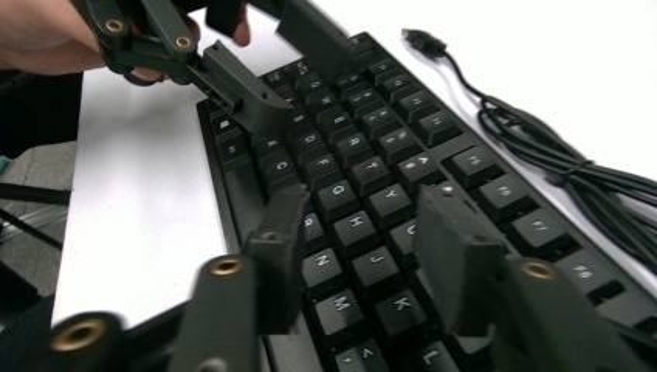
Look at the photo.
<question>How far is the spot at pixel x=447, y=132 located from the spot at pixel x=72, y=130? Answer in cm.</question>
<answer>127.3</answer>
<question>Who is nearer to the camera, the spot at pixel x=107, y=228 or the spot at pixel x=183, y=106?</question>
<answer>spot at pixel x=107, y=228</answer>
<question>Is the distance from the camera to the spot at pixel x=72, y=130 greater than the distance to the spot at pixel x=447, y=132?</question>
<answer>yes</answer>
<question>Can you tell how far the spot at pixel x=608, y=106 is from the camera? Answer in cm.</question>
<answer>18.1</answer>
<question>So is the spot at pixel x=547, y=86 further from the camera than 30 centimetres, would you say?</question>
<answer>no</answer>
